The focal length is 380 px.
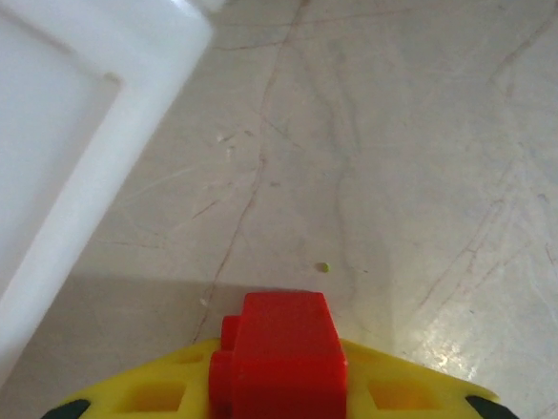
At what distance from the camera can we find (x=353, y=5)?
0.270 ft

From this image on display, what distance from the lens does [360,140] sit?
0.283ft

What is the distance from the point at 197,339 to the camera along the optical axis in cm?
9.5

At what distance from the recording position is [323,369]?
0.060m

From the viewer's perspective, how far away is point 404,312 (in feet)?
0.298

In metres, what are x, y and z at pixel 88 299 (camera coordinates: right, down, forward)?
(-0.050, 0.023, 0.096)

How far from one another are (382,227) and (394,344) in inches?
1.16

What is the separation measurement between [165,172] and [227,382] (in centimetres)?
5.0

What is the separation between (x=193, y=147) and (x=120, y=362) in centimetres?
6.0

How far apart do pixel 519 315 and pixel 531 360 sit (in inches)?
0.48

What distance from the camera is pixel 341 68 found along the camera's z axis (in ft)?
0.277

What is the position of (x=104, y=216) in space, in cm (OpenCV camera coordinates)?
(-4.4, 0.2, 9.3)

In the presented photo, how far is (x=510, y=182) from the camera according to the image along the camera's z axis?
85 mm

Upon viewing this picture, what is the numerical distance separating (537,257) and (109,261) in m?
0.104

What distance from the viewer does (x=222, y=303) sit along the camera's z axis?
0.094 m

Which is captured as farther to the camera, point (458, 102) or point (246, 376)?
point (458, 102)

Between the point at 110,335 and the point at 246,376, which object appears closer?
the point at 246,376

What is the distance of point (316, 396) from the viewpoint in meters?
0.060

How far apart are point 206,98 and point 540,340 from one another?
0.098 metres

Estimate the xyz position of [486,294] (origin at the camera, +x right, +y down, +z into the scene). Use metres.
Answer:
(0.050, 0.020, 0.089)
